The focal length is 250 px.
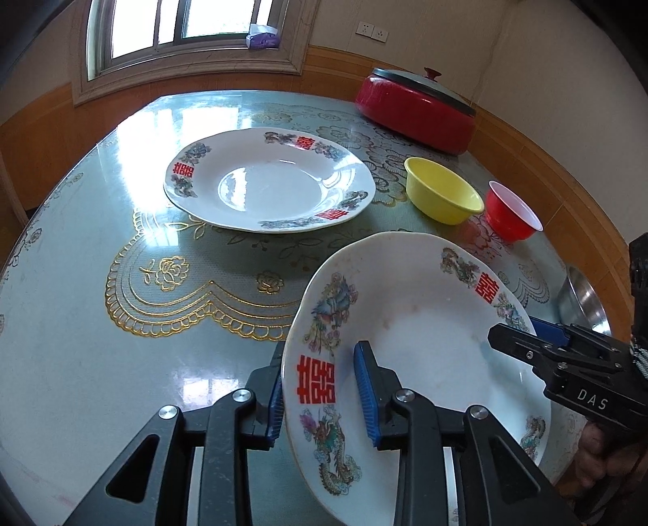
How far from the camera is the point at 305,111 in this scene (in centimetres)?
45.7

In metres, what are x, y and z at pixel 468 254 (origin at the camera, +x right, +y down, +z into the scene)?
(0.108, -0.021, 0.159)

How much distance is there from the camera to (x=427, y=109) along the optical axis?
40.9cm

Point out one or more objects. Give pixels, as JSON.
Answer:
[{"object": "counter", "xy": [81, 323]}]

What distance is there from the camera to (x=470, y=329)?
157 mm

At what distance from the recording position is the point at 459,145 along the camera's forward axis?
18.68 inches

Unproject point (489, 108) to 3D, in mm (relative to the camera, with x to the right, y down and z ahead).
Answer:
(1069, -1106, 1006)

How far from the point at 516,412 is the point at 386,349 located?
0.361 feet

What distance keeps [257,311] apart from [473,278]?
0.156m

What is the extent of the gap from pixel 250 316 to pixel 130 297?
0.308ft

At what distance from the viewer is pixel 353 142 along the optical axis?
381mm

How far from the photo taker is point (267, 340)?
0.489ft

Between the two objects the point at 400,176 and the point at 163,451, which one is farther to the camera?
the point at 400,176

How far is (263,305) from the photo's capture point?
16.2 cm

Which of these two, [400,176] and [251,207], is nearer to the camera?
[251,207]

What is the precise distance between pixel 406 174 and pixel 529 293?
0.254 metres

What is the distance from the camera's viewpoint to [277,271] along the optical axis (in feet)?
0.598

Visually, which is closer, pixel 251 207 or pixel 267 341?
pixel 267 341
